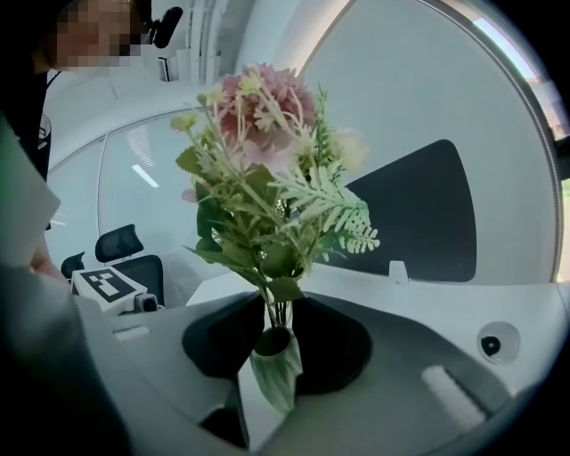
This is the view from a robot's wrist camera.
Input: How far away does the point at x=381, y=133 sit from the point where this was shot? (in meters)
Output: 0.305 meters.
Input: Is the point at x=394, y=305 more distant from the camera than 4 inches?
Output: Yes.
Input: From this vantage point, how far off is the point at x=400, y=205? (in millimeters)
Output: 205 millimeters.
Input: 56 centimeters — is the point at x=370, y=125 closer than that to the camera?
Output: Yes.
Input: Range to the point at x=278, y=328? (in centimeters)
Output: 9.6 centimeters.
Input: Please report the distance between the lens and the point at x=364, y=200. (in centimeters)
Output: 27.4 centimeters.
